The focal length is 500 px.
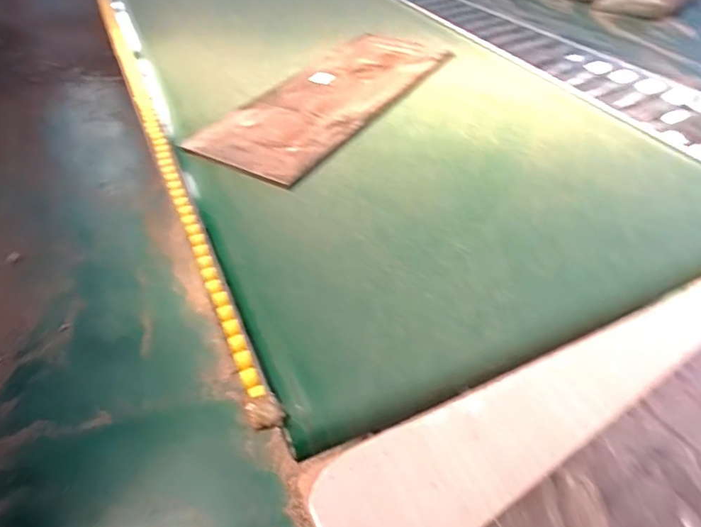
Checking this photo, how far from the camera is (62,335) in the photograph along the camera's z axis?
74.79 inches

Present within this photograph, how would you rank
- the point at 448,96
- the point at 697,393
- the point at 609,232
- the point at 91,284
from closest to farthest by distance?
the point at 697,393
the point at 609,232
the point at 448,96
the point at 91,284

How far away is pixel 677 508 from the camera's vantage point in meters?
0.642

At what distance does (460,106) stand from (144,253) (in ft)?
4.476

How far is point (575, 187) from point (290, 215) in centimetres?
66.0

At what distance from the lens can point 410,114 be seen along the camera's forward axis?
4.804ft

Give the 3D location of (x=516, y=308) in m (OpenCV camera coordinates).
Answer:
(0.302, 0.081, 0.918)

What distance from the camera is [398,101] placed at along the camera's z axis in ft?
4.976

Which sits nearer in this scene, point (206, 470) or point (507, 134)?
point (507, 134)

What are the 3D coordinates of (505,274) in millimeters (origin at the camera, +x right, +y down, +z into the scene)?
(301, 21, 977)

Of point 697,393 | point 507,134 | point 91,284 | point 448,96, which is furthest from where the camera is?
point 91,284

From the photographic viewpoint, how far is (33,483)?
4.926ft

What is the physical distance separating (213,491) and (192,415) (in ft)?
0.854

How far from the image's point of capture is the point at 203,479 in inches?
62.59

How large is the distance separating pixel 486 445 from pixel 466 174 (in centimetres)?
67.8

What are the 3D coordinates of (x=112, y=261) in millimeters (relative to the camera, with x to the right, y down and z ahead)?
(-971, -9, 2056)

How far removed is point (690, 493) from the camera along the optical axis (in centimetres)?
65.6

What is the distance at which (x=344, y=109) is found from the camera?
57.25 inches

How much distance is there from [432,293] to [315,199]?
382 mm

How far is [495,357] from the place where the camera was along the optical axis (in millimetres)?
855

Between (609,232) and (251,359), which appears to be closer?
(251,359)

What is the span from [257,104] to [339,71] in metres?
0.314
